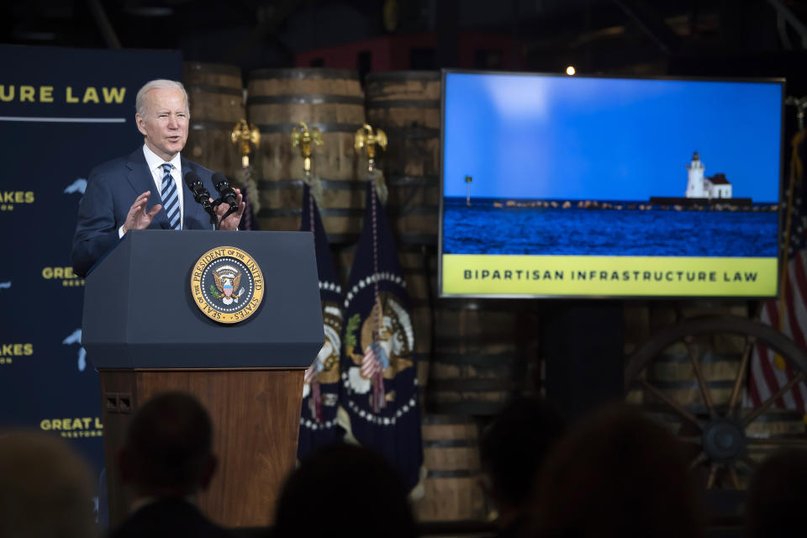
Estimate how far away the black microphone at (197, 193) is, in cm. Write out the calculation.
Edge pixels: (188, 171), (209, 209)
Actual size parallel to the image plane ≈ 11.4 cm
Apparent size = sqrt((209 - 188)^2 + (209 - 171)^2) = 43 px
Focal length ≈ 2340 px
Distance = focal length * actual size / apparent size = 2340 * 11.4 / 43 = 620.4 cm
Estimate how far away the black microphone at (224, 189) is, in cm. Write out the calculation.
Edge pixels: (213, 173), (236, 209)
Actual size parallel to the image plane ≈ 11.2 cm
Apparent size = sqrt((236 - 213)^2 + (209 - 173)^2) = 43 px
Distance = focal length * actual size / apparent size = 2340 * 11.2 / 43 = 609.5 cm
